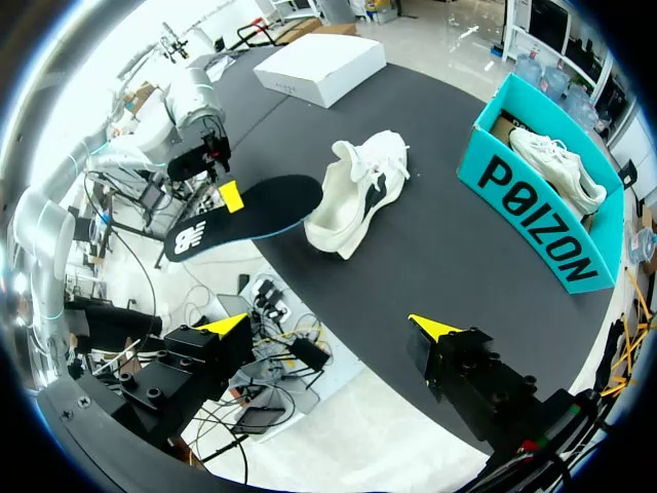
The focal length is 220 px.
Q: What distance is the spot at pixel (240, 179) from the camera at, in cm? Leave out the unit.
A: 56.2
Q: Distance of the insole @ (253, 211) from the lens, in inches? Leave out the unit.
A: 11.4
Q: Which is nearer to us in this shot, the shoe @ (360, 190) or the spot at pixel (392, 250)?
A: shoe @ (360, 190)
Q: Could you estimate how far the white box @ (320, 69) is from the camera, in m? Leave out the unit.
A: 0.457
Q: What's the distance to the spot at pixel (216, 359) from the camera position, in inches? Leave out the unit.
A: 3.1
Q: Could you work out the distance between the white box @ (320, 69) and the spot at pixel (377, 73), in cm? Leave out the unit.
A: 19.8
